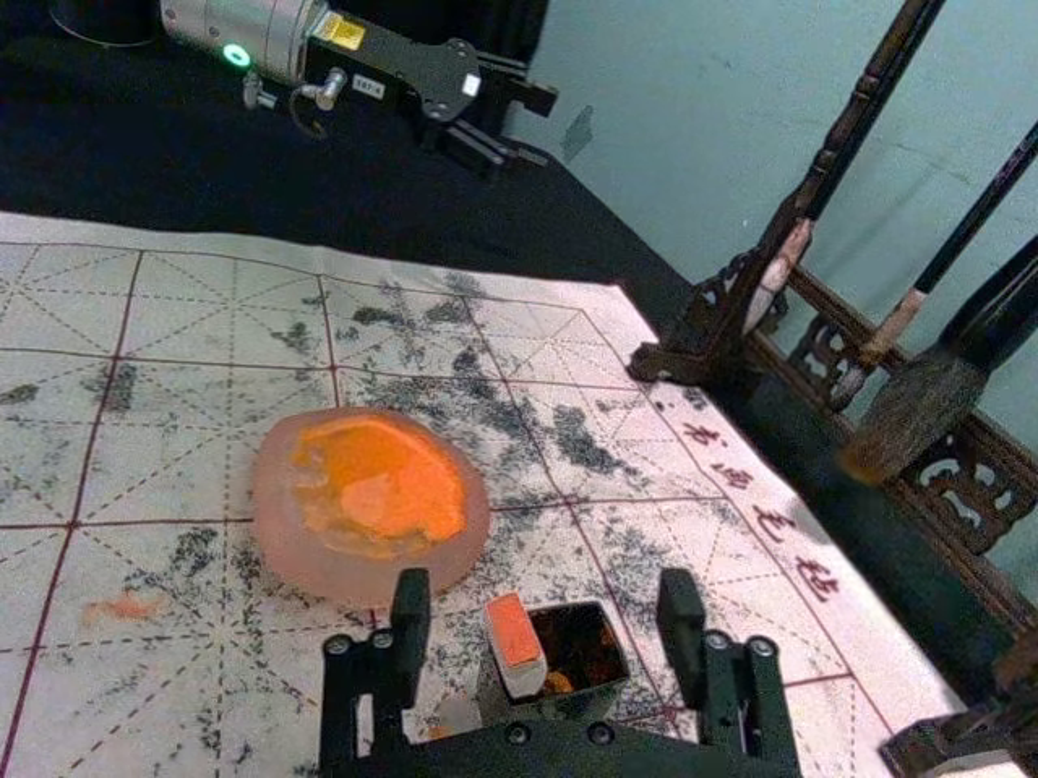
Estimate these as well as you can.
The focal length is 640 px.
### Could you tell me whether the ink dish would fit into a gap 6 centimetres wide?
No.

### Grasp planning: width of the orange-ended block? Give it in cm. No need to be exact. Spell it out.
One centimetre.

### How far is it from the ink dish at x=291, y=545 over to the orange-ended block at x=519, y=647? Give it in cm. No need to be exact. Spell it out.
Eleven centimetres.

